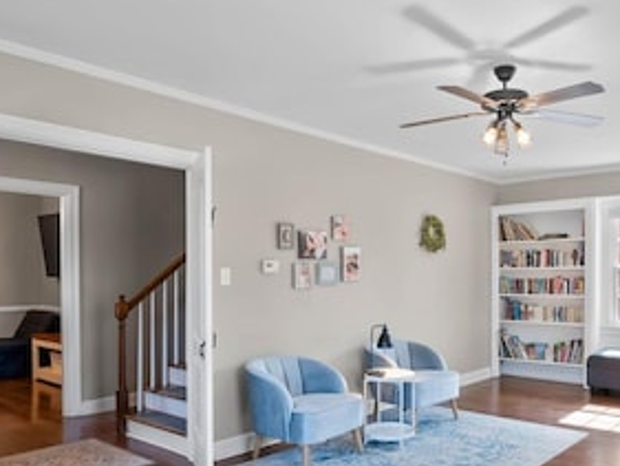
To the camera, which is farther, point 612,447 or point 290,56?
point 612,447

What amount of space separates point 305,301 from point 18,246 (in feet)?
17.5

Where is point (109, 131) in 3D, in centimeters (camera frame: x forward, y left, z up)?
(386, 119, 60)

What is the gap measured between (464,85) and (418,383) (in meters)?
2.48

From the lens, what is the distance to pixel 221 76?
12.7 ft

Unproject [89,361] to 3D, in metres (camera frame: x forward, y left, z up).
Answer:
(5.79, 2.03, -1.24)

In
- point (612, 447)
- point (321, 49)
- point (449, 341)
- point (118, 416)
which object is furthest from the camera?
point (449, 341)

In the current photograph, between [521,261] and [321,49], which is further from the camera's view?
[521,261]

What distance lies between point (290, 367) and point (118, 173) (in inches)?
109

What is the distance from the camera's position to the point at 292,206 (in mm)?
4860

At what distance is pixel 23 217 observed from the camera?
863 centimetres

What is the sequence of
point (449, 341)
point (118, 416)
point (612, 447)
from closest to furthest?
point (612, 447) → point (118, 416) → point (449, 341)

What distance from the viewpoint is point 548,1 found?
2.59 meters

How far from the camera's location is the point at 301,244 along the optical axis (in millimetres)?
4898

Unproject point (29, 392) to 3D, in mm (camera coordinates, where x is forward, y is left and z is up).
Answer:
(6847, 3025, -1800)

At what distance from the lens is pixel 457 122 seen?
4.64m

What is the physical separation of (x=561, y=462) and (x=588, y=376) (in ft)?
7.76

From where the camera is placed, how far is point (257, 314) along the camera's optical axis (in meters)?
4.56

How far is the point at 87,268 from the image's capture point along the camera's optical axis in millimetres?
5832

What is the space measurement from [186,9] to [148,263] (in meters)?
3.69

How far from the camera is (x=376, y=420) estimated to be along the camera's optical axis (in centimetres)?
509

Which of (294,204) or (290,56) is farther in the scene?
(294,204)

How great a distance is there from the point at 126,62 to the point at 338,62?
1255 mm
